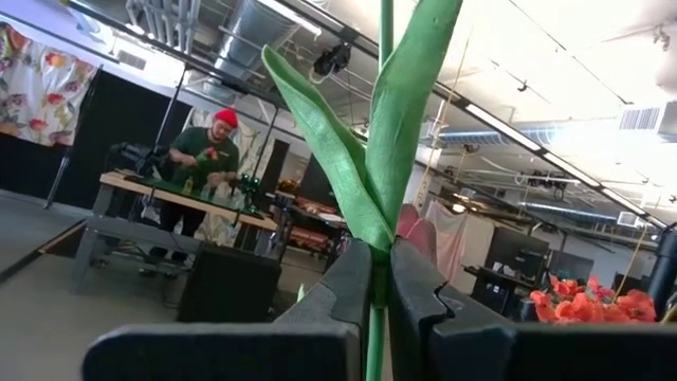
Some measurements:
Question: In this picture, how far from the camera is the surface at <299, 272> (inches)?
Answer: Approximately 176.3 inches.

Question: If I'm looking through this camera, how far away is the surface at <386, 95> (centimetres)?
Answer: Approximately 10.7 centimetres.

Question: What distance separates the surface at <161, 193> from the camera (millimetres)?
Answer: Approximately 2570 millimetres.

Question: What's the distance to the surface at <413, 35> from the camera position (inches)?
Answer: Approximately 4.3 inches.

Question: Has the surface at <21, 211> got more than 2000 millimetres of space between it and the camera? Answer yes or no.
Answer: Yes.

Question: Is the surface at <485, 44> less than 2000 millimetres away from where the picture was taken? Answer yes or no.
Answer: No.

